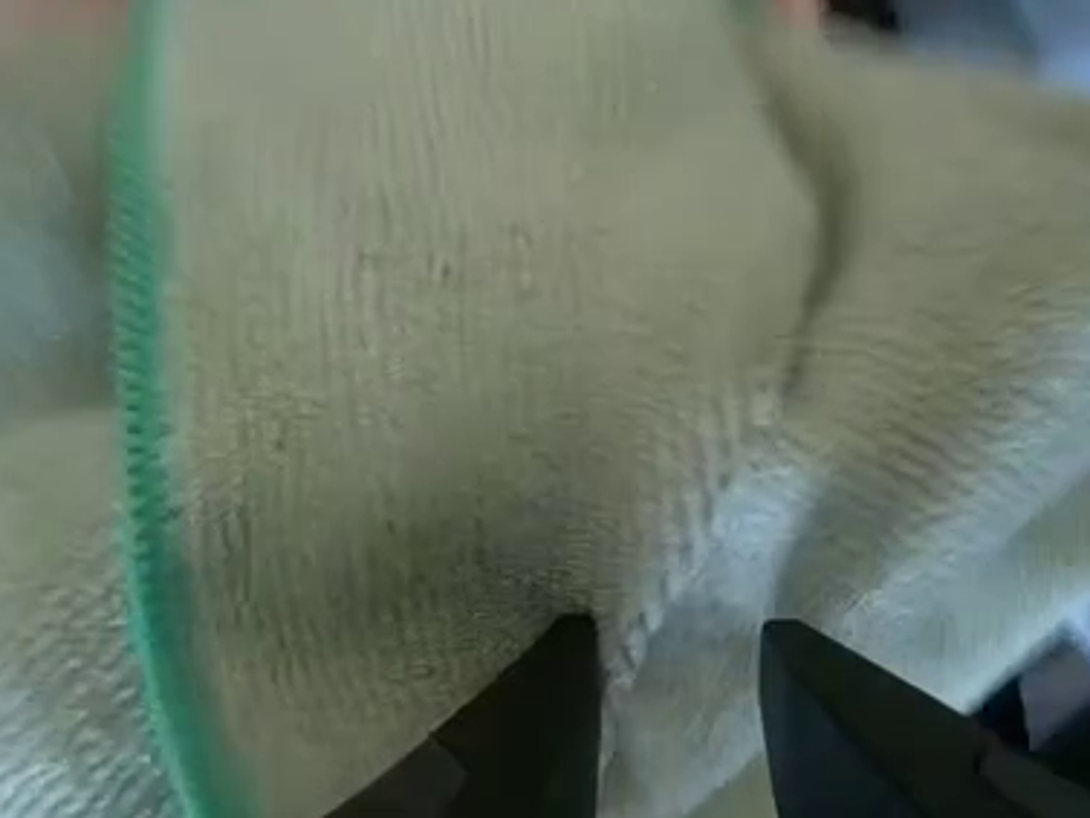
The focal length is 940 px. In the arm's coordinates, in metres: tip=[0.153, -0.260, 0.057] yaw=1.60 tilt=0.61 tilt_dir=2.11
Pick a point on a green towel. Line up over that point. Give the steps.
Green towel: pixel (663, 585)
Going straight down, the gripper lands at: (684, 657)
Gap right in the image ≈ -0.008 m
Gap up in the image ≈ 0.010 m
Image right, in the arm's axes = (cos(yaw), sin(yaw)) = (cos(1.60), sin(1.60)) = (-0.029, 1.000)
Image up, in the arm's axes = (-sin(yaw), cos(yaw)) = (-1.000, -0.029)
Move = gap right × image right + gap up × image up = -0.008 × (-0.029, 1.000) + 0.010 × (-1.000, -0.029) = (-0.010, -0.008) m
New position = tip + move = (0.153, -0.260) + (-0.010, -0.008) = (0.143, -0.268) m
Distance to move = √((-0.010)² + (-0.008)²) = 0.013 m
Lined up before moving (within 0.02 m)? 0.013 < 0.02, so yes
